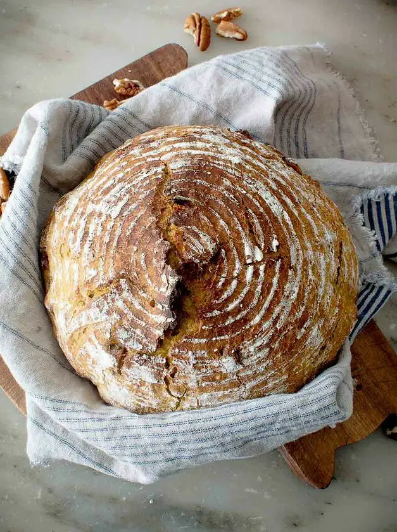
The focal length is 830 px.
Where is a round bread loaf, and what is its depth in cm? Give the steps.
Location: (197, 273)
Edges: (43, 268), (357, 276)
Apparent size = √((357 − 43)² + (276 − 268)²) = 314 px
True size ≈ 20.6 cm
Depth = focal length × true size ÷ apparent size = 830 × 20.6 ÷ 314 = 54.5 cm
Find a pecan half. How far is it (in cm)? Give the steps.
Location: (199, 30)
Edges: (191, 14), (206, 48)
Apparent size = √((206 − 191)² + (48 − 14)²) = 37 px
True size ≈ 3.3 cm
Depth = focal length × true size ÷ apparent size = 830 × 3.3 ÷ 37 = 74.0 cm
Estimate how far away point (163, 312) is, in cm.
53.0
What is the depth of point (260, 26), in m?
0.742
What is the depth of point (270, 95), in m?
0.631
